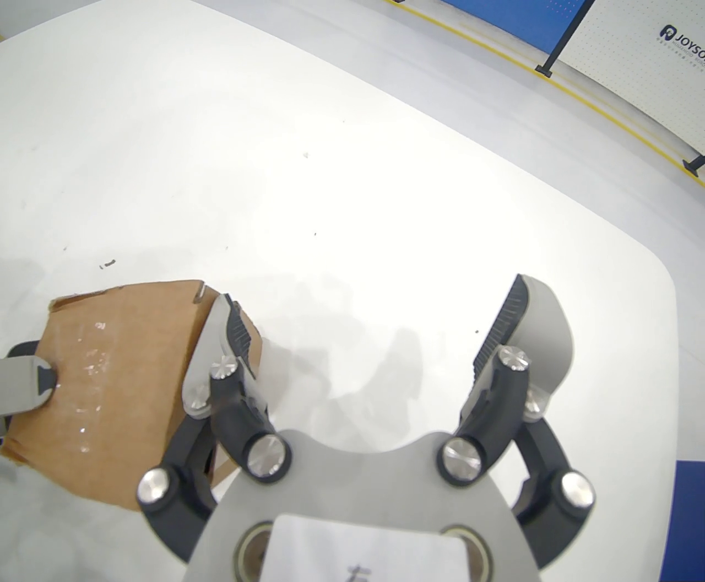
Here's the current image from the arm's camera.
In this image, the depth of point (x=526, y=107) is roughly 186.4 cm.
Point (x=245, y=297) lies at a distance from point (x=258, y=113) of about 23.7 cm.
The segment joining point (x=403, y=233) and point (x=638, y=58) has a length of 292.4 cm.
From the viewpoint of this photo, point (x=258, y=113) is 31.0 cm away.
